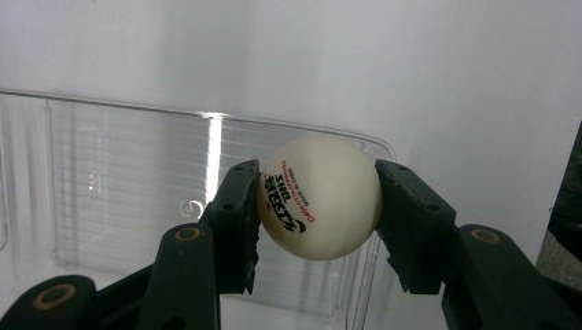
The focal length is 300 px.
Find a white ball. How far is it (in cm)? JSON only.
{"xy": [320, 190], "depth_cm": 7.5}
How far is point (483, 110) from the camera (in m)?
0.201
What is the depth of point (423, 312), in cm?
24.1
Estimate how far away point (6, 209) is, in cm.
26.9
